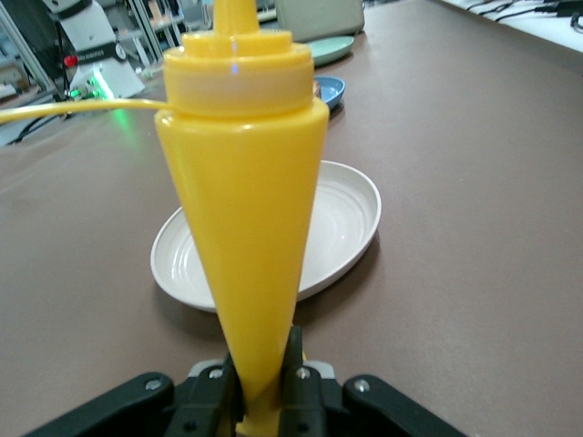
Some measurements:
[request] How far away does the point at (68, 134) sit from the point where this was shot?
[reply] 32.5 inches
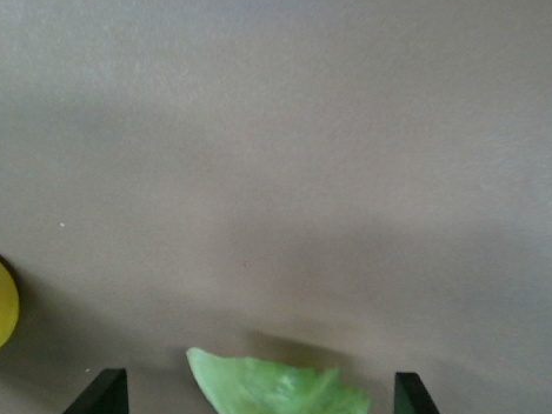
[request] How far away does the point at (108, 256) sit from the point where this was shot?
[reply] 7.3 inches
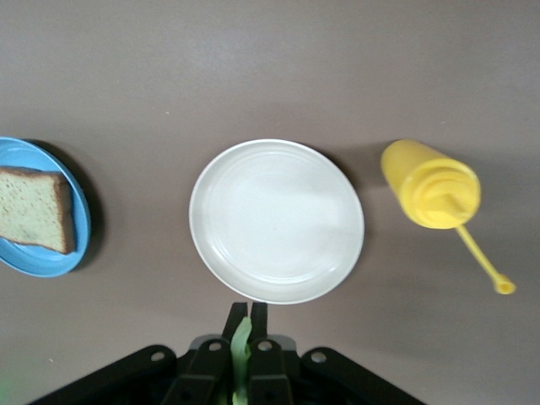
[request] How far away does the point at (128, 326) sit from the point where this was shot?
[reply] 19.5 inches
